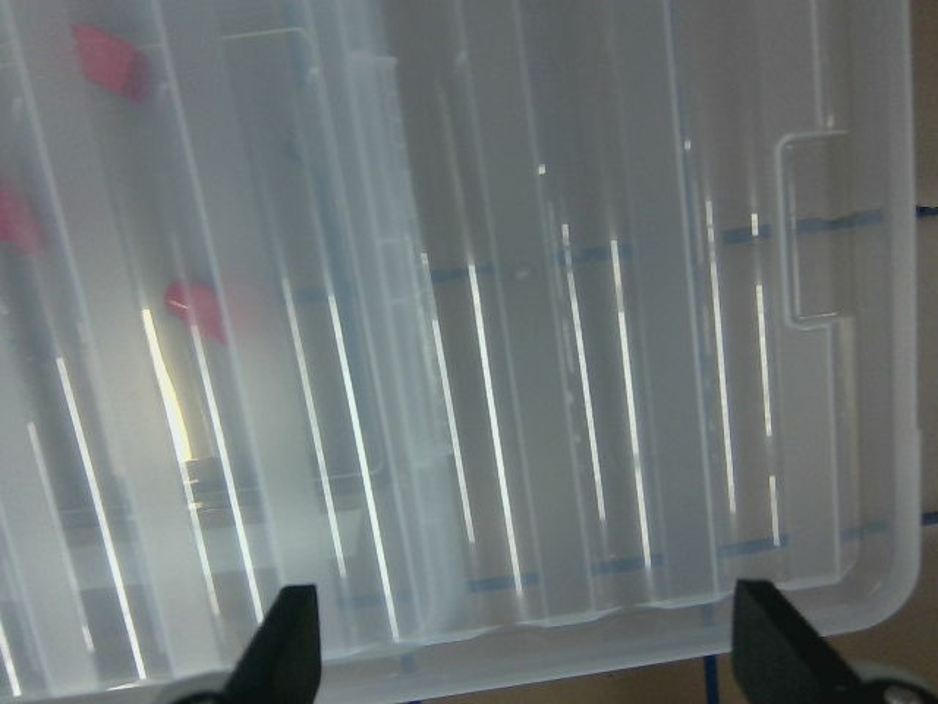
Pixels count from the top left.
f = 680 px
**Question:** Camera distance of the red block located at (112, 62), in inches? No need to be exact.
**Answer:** ~11 in

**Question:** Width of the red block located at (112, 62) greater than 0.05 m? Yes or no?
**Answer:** no

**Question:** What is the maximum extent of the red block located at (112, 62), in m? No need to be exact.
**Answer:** ~0.03 m

